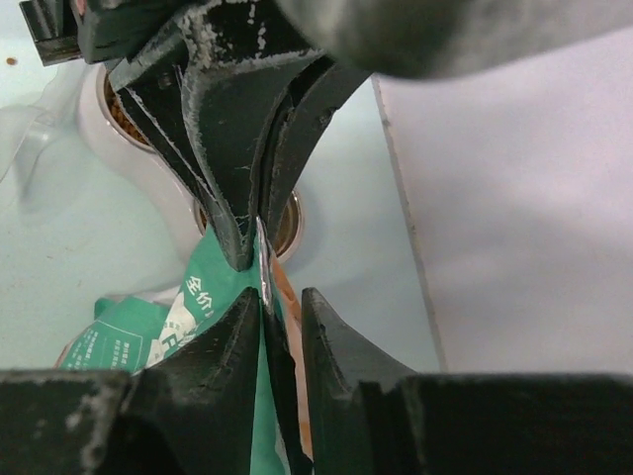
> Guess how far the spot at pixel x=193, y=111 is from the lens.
7.9 centimetres.
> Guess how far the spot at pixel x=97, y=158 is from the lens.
44.0 centimetres.
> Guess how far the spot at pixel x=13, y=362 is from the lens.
36.1 centimetres.
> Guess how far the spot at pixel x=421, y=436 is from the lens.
3.2 centimetres.
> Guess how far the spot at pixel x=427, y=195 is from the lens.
66.5 centimetres.
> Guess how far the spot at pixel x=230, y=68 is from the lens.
6.6 centimetres.
